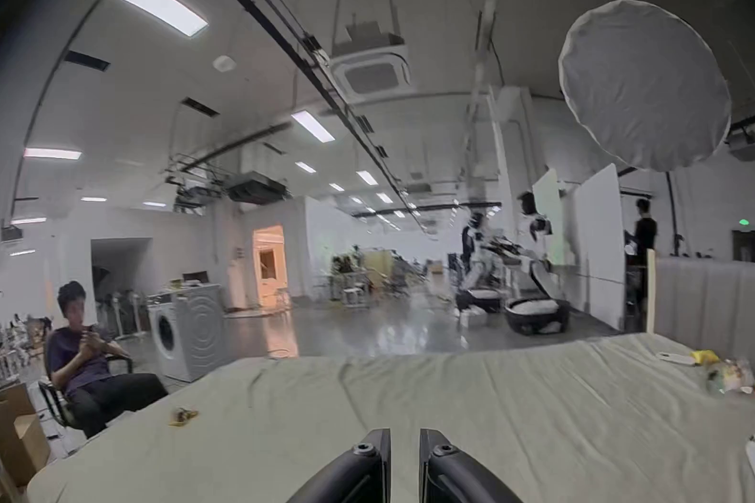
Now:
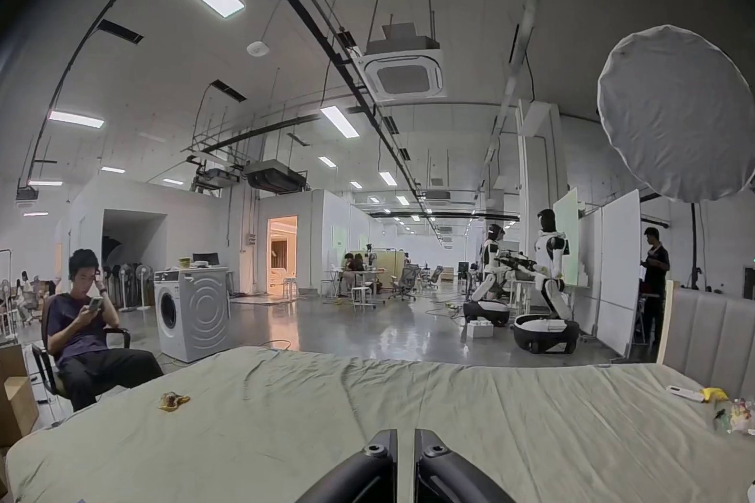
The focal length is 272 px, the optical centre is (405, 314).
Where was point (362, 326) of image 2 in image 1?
[358, 327]
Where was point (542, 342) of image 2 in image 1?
[535, 324]
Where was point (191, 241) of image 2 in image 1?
[179, 262]
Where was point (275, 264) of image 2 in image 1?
[265, 276]
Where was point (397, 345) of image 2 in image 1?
[394, 343]
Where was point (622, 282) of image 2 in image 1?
[607, 257]
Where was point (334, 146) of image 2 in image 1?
[310, 151]
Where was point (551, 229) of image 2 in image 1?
[532, 211]
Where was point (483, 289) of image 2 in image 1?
[473, 277]
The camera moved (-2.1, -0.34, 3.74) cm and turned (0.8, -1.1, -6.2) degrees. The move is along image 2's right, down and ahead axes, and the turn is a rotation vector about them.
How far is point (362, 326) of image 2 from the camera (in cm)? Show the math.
Match in image 1: (358, 327)
Lens distortion: small
With the camera's turn undone = (358, 327) rotated by (-0.8, 1.1, 6.2) degrees = (362, 326)
Disparity in x = 362 - 362 = 0 px, too small to triangulate
Estimated depth ≈ 408.4 cm
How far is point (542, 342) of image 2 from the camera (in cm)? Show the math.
Match in image 1: (535, 324)
Lens distortion: too large to triangulate
Estimated depth ≈ 258.9 cm
